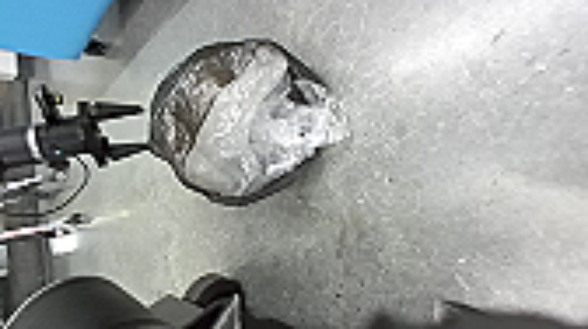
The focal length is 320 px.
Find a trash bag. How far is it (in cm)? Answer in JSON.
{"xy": [246, 117], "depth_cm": 50.9}
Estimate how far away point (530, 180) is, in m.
0.379
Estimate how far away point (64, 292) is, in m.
0.330
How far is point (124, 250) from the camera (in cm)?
123.6
